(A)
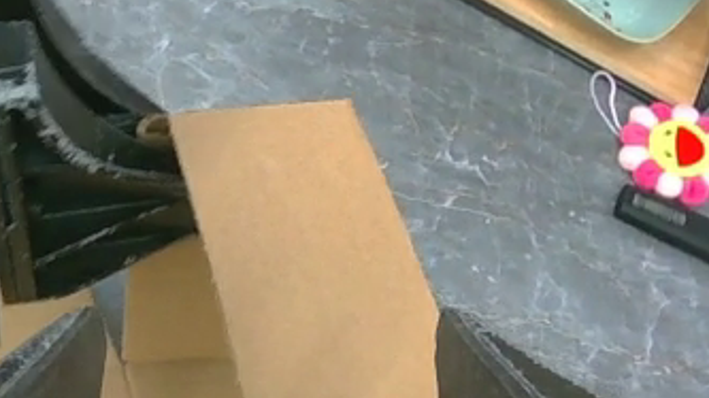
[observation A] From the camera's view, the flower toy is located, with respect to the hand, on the right.
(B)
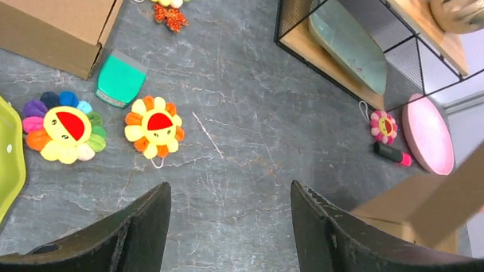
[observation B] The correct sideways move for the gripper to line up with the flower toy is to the left.
